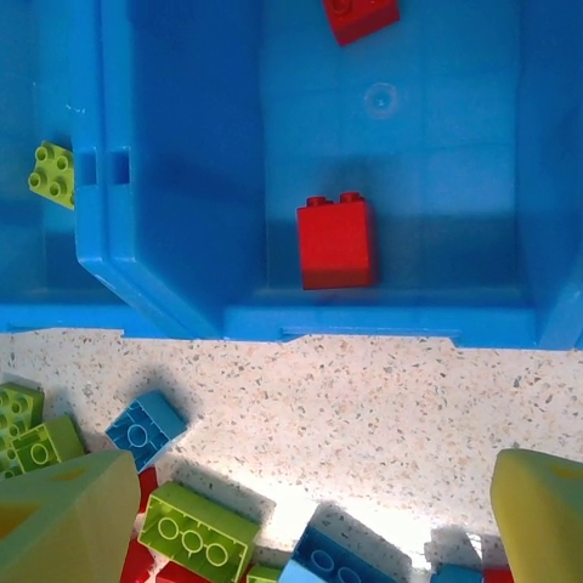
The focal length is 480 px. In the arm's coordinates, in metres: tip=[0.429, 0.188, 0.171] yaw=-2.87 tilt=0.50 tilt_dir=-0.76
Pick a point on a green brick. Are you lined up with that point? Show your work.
Green brick: at (201, 535)
Spot straight below the gripper: (396, 353)
Offset right in the image: about -0.107 m
Offset up in the image: about -0.103 m
Image right, in the arm's axes = (cos(yaw), sin(yaw)) = (cos(-2.87), sin(-2.87)) = (-0.963, -0.268)
Image up, in the arm's axes = (-sin(yaw), cos(yaw)) = (0.268, -0.963)
Move = offset right * image right + offset up * image up = -0.107 * (-0.963, -0.268) + (-0.103) * (0.268, -0.963) = (0.075, 0.128) m
Goal = tip + move = (0.429, 0.188) + (0.075, 0.128) = (0.504, 0.316) m
Distance to move = sqrt(0.075^2 + 0.128^2) = 0.148 m
Lined up (within 0.02 m)? 0.148 >= 0.02, so no
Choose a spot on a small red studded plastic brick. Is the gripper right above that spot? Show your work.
Small red studded plastic brick: at (355, 18)
Spot straight below the gripper: (396, 353)
Offset right in the image: about -0.015 m
Offset up in the image: about 0.160 m
Image right, in the arm's axes = (cos(yaw), sin(yaw)) = (cos(-2.87), sin(-2.87)) = (-0.963, -0.268)
Image up, in the arm's axes = (-sin(yaw), cos(yaw)) = (0.268, -0.963)
Move = offset right * image right + offset up * image up = -0.015 * (-0.963, -0.268) + 0.160 * (0.268, -0.963) = (0.057, -0.150) m
Goal = tip + move = (0.429, 0.188) + (0.057, -0.150) = (0.486, 0.038) m
Distance to move = sqrt(0.057^2 + (-0.150)^2) = 0.160 m
Lined up (within 0.02 m)? 0.160 >= 0.02, so no
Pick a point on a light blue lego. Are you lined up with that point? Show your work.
Light blue lego: at (150, 424)
Spot straight below the gripper: (396, 353)
Offset right in the image: about -0.137 m
Offset up in the image: about -0.043 m
Image right, in the arm's axes = (cos(yaw), sin(yaw)) = (cos(-2.87), sin(-2.87)) = (-0.963, -0.268)
Image up, in the arm's axes = (-sin(yaw), cos(yaw)) = (0.268, -0.963)
Move = offset right * image right + offset up * image up = -0.137 * (-0.963, -0.268) + (-0.043) * (0.268, -0.963) = (0.120, 0.078) m
Goal = tip + move = (0.429, 0.188) + (0.120, 0.078) = (0.549, 0.266) m
Distance to move = sqrt(0.120^2 + 0.078^2) = 0.143 m
Lined up (within 0.02 m)? 0.143 >= 0.02, so no
